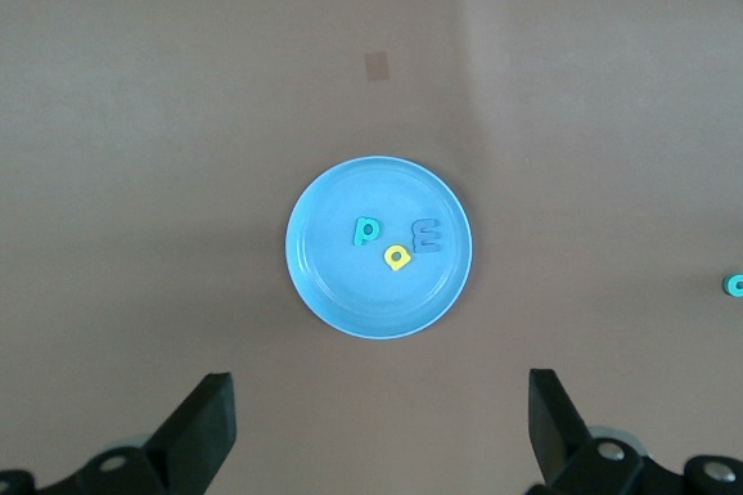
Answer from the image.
The blue plate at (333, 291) has a depth from the camera of 55 cm.
Relative to the end effector, the blue plate falls on the left.
